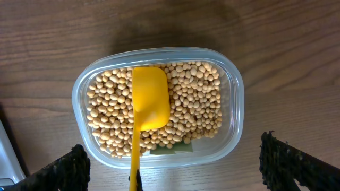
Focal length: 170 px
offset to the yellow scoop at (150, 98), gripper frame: 17 millimetres left, 4 millimetres up, 68 millimetres forward
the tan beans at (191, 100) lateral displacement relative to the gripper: 24 millimetres right
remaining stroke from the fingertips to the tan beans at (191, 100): 95 millimetres
